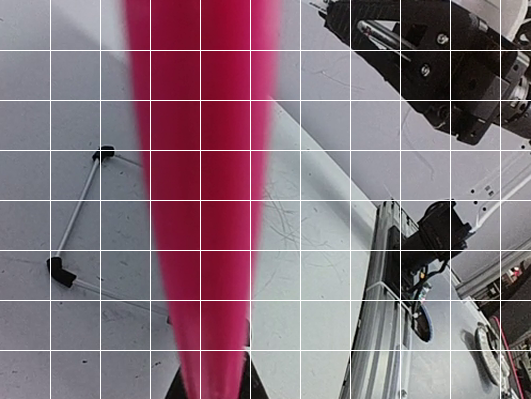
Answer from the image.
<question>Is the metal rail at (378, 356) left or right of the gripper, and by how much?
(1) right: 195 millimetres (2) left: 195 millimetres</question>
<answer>(1)</answer>
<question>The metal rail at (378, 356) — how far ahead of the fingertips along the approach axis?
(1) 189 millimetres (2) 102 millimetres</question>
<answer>(1)</answer>
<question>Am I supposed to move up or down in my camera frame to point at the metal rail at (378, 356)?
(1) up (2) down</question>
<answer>(2)</answer>
